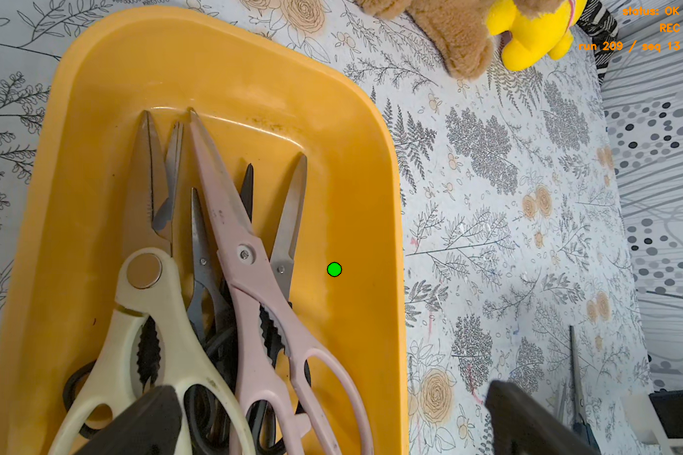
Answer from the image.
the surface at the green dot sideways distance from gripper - right by 0.005 m
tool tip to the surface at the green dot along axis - 0.125 m
